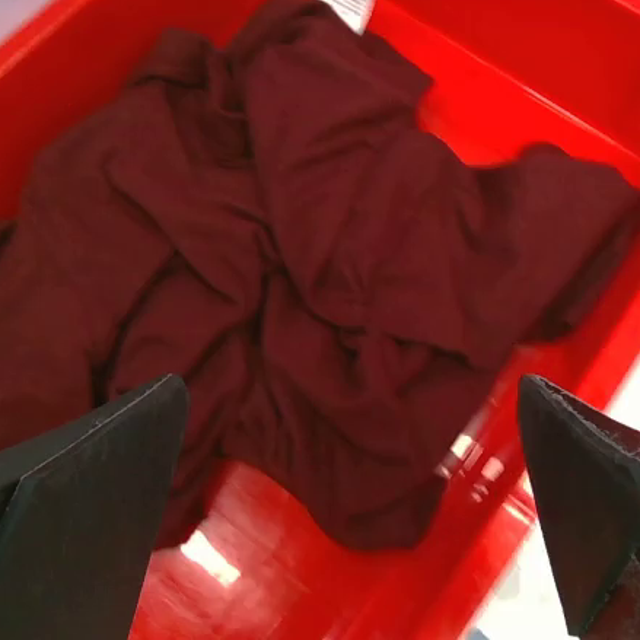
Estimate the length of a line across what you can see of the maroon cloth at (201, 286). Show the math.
Physical span: about 22.5 cm
Edge pixels: (28, 188), (458, 432)
Span in the image = sqrt((458 - 28)^2 + (432 - 188)^2) = 494 px
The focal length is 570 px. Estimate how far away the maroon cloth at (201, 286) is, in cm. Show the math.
Distance from the camera = focal length * physical span / span in the image = 570 * 22.5 / 494 = 26.0 cm
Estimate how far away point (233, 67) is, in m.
0.283
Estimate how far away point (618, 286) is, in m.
0.257
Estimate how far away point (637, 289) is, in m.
0.217
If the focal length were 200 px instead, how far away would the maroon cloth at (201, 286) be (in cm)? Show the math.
Distance from the camera = focal length * physical span / span in the image = 200 * 22.5 / 494 = 9.1 cm
